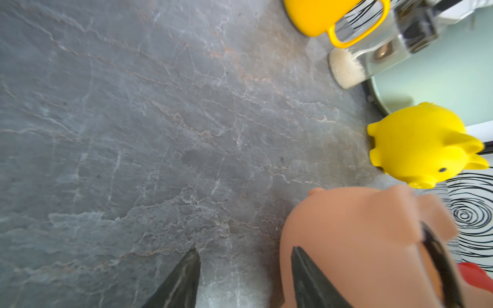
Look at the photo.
Question: If the yellow piggy bank at (418, 146) were pushed farther away from the gripper in the camera view, which side of the gripper would it end up on, right or left?
Answer: right

Question: Suppose a robot must pull the yellow piggy bank at (418, 146), not push it, so it ends up further off-centre in the image. Which side of the yellow piggy bank at (418, 146) should the gripper hold, right or left?
Answer: right

Question: Would a rule saying the gripper must be to the left of the pink pig at (360, 234), in the camera's view, be satisfied?
Answer: yes

Question: If the pink pig at (360, 234) were slid sideways to the nearer side edge of the photo, which edge would it reach, right or left?
Answer: right

